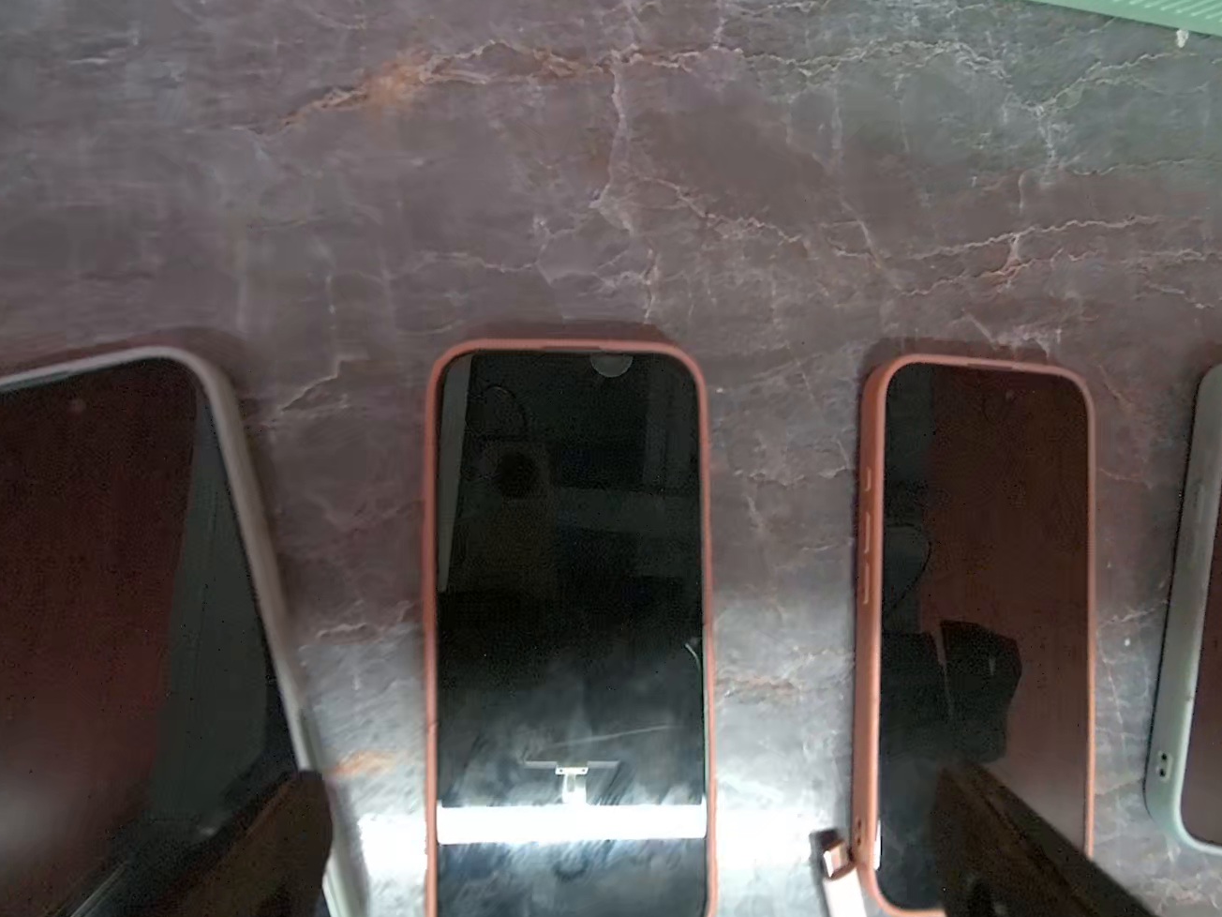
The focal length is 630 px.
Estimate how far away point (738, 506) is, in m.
0.185
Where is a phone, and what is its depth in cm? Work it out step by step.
Pixel: (571, 800)
Edge pixels: (425, 663), (711, 660)
Size in pixels = √((711 - 425)² + (663 - 660)²) = 286 px
Physical size ≈ 7.4 cm
Distance = focal length · physical size / size in pixels = 630 · 7.4 / 286 = 16.3 cm
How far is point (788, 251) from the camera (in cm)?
19.3
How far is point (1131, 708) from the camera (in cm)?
20.6
